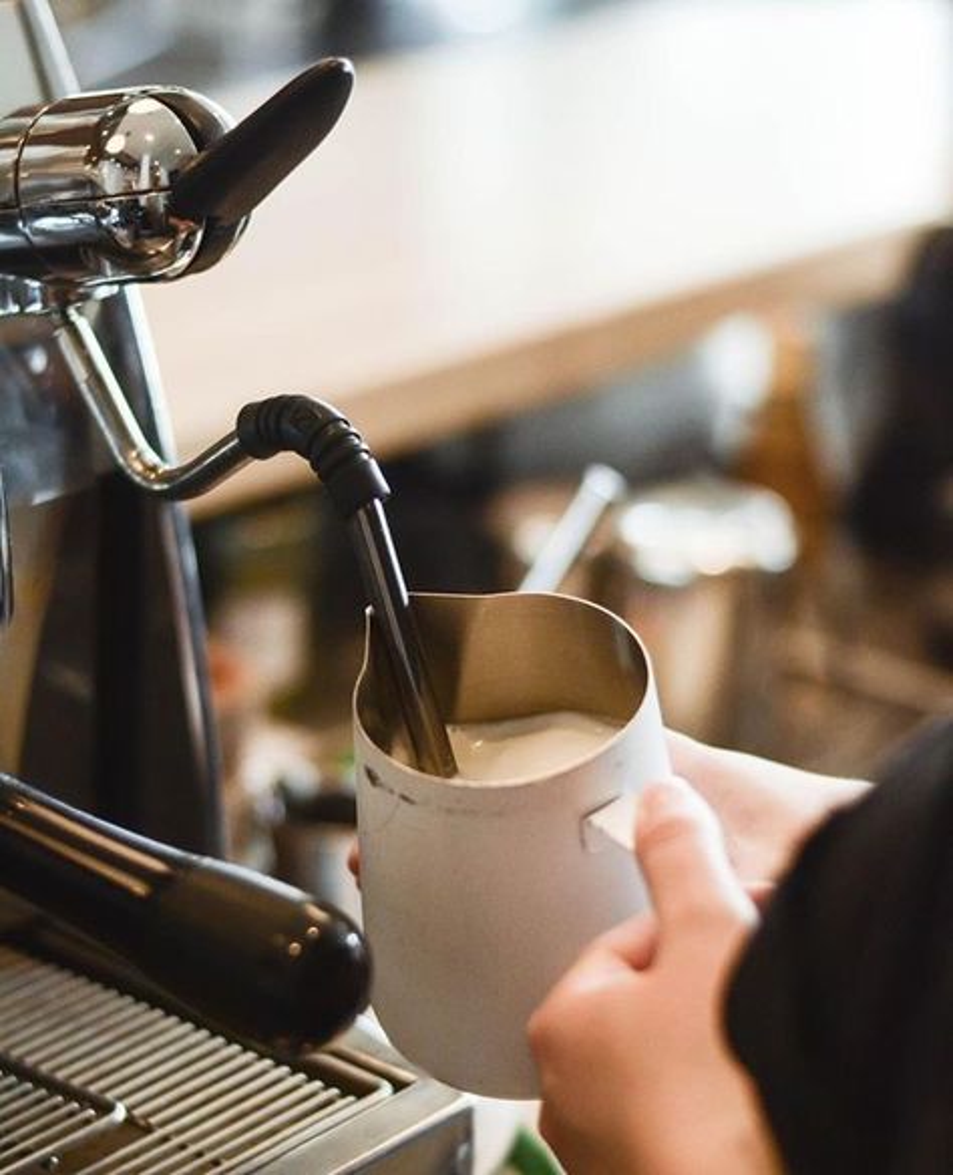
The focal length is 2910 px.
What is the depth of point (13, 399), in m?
0.89
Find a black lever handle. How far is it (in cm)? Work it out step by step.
Position in the image: (264, 145)
Endpoints: (181, 216), (352, 67)
Size in pixels = sqrt((352 - 181)^2 + (216 - 67)^2) = 227 px
True size: about 6.0 cm
Distance from the camera = focal length * true size / size in pixels = 2910 * 6.0 / 227 = 76.9 cm
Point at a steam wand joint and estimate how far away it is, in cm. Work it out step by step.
Position in the image: (314, 447)
Endpoints: (246, 405), (389, 495)
Size in pixels = sqrt((389 - 246)^2 + (495 - 405)^2) = 169 px
True size: about 4.5 cm
Distance from the camera = focal length * true size / size in pixels = 2910 * 4.5 / 169 = 77.5 cm
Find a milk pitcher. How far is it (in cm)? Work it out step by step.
Position in the image: (499, 835)
Endpoints: (447, 1081), (547, 594)
Size in pixels = sqrt((547 - 447)^2 + (1081 - 594)^2) = 497 px
True size: about 13.1 cm
Distance from the camera = focal length * true size / size in pixels = 2910 * 13.1 / 497 = 76.7 cm
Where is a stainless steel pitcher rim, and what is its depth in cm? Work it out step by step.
Position in the image: (525, 677)
Endpoints: (356, 683), (648, 658)
Size in pixels = sqrt((648 - 356)^2 + (683 - 658)^2) = 293 px
True size: about 8.2 cm
Distance from the camera = focal length * true size / size in pixels = 2910 * 8.2 / 293 = 81.4 cm
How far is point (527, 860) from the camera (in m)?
0.75
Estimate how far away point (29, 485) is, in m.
0.90
